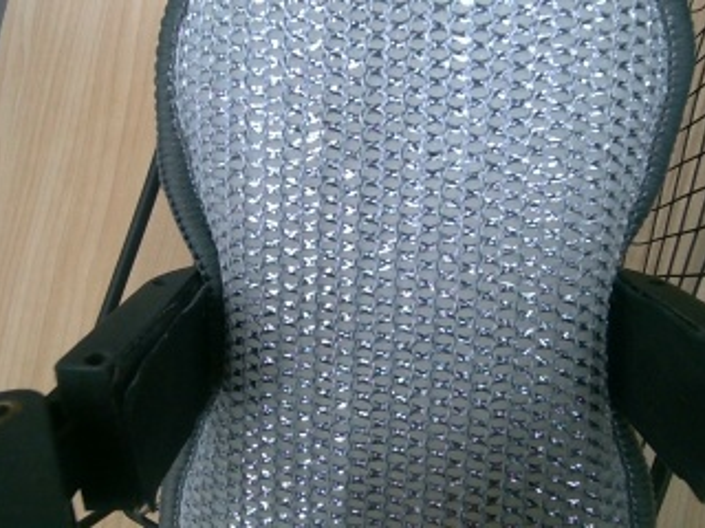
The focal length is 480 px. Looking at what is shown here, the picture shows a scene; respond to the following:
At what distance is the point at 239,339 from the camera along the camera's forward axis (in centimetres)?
8.3

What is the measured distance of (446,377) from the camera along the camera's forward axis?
8.0 centimetres

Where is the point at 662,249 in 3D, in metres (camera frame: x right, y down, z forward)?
(0.118, -0.006, 0.182)

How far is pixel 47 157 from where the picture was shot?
290 millimetres

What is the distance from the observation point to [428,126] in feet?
0.25

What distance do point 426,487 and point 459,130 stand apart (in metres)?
0.06

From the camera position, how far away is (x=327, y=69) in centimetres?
7.5

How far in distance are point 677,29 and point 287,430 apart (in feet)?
0.30

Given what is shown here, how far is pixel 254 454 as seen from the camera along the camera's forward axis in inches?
3.28

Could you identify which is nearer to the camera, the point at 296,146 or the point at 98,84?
the point at 296,146

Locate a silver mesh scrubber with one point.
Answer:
(421,265)

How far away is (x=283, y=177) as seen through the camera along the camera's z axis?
0.253ft

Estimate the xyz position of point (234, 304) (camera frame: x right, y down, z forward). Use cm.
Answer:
(-2.0, 0.7, 8.2)

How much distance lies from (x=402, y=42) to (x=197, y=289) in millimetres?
53

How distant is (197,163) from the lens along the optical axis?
8.0cm

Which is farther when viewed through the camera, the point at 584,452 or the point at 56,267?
the point at 56,267
